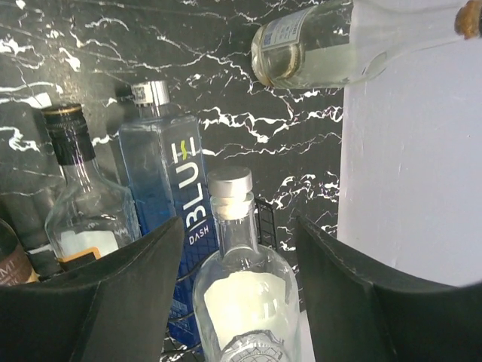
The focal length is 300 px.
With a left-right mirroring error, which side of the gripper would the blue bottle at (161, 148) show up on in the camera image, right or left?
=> Right
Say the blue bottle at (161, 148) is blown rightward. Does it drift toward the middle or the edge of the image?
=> The middle
